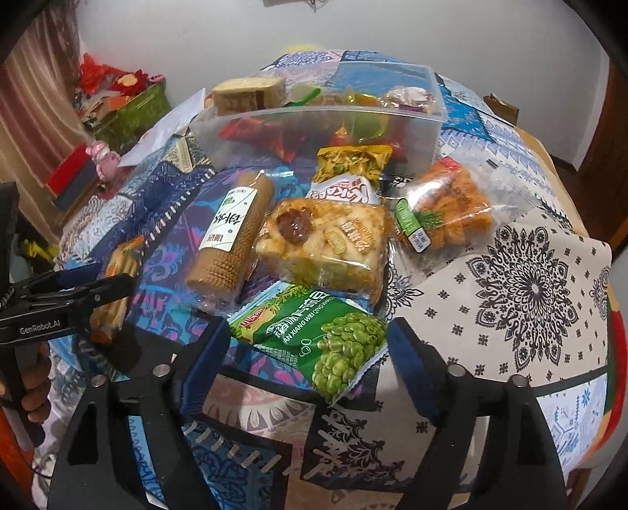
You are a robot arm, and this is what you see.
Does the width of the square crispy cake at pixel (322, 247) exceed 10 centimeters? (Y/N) N
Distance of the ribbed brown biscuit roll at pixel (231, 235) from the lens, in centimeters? 14.7 centimeters
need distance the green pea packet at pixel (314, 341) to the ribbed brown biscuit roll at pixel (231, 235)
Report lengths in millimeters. 82 millimeters
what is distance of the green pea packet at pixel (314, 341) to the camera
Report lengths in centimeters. 11.1 centimeters
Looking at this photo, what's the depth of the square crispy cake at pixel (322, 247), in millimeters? 128 millimeters
